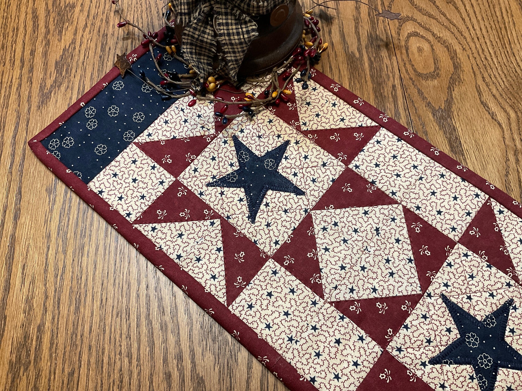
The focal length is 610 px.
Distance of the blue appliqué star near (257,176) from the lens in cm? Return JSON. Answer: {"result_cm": 54.1}
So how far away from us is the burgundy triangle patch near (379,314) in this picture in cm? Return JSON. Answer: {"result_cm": 49.2}
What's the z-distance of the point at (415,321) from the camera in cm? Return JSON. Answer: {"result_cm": 48.9}
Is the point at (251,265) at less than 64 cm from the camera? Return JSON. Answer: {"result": true}
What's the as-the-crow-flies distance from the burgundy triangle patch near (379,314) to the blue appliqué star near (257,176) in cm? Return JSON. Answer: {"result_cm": 15.9}
